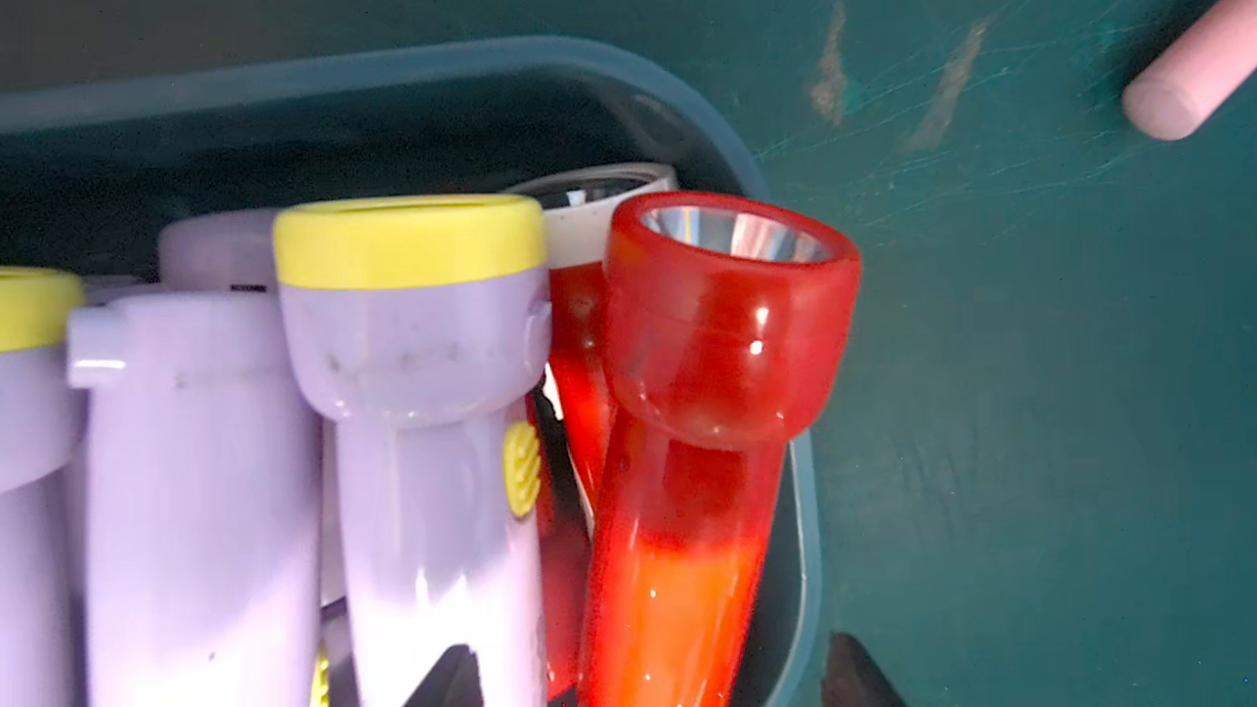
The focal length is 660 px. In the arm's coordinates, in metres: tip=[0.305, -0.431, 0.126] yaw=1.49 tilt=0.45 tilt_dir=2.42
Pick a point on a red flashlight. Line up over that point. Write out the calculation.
Red flashlight: pixel (696, 459)
Spot straight below the gripper: (598, 515)
Offset right in the picture ≈ 0.015 m
Offset up in the picture ≈ 0.015 m
Picture right, in the arm's axes = (cos(yaw), sin(yaw)) = (cos(1.49), sin(1.49)) = (0.081, 0.997)
Picture up, in the arm's axes = (-sin(yaw), cos(yaw)) = (-0.997, 0.081)
Move = offset right × picture right + offset up × picture up = 0.015 × (0.081, 0.997) + 0.015 × (-0.997, 0.081) = (-0.014, 0.016) m
Target = tip + move = (0.305, -0.431) + (-0.014, 0.016) = (0.291, -0.415) m
Distance to move = √((-0.014)² + 0.016²) = 0.021 m
Lined up to begin with (within 0.02 m)? 0.021 ≥ 0.02, so no
